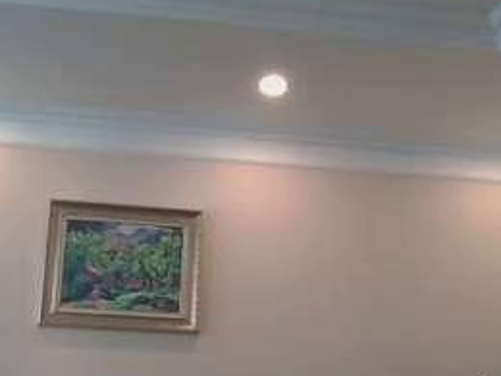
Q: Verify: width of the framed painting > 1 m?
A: No.
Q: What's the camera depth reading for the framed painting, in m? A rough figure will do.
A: Approximately 3.8 m.
